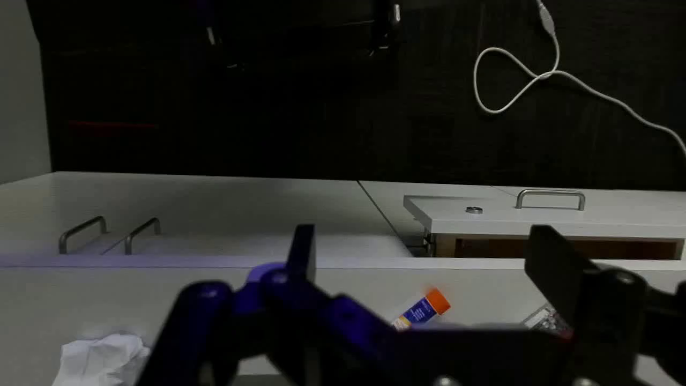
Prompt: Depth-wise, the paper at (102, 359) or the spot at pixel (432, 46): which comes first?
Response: paper at (102, 359)

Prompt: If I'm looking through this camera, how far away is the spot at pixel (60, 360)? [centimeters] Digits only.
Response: 43.2

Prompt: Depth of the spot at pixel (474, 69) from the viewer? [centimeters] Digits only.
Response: 121.8

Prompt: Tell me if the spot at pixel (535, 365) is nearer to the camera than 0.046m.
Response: no

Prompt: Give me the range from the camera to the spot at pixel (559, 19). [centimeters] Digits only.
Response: 119.5

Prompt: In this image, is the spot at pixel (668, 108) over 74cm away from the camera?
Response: yes

